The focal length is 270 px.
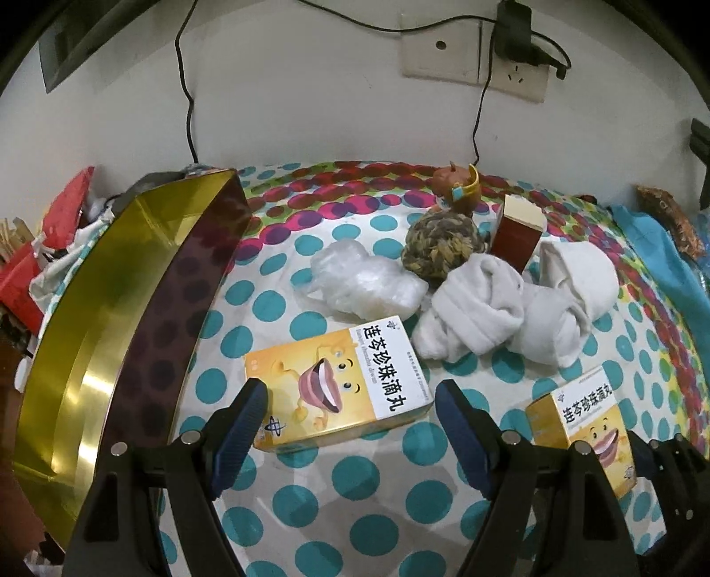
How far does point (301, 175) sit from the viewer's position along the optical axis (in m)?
0.300

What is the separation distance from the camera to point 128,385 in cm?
10.4

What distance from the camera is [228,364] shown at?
0.163 metres

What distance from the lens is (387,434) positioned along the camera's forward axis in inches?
5.24

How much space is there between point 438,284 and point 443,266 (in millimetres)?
32

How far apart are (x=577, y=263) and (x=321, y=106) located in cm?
30.7

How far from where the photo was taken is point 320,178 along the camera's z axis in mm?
290

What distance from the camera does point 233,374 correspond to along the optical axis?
15.8 centimetres

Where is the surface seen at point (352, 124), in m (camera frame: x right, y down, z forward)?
(0.002, -0.218, 0.276)

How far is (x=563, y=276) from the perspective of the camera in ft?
0.466

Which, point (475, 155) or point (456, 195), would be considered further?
point (475, 155)

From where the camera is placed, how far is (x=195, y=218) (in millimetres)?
258

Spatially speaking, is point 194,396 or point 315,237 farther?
point 315,237

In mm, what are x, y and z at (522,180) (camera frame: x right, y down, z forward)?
(229, -167, 282)

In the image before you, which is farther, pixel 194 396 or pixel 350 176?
pixel 350 176

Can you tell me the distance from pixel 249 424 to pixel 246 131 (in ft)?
1.184

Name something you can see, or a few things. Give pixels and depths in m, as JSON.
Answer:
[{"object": "yarn ball", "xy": [444, 244], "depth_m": 0.152}, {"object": "plastic wad", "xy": [360, 280], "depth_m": 0.152}, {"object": "small figurine", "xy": [457, 187], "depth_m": 0.173}, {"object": "brown carton", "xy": [519, 235], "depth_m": 0.144}]

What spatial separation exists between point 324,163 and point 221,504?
359 millimetres
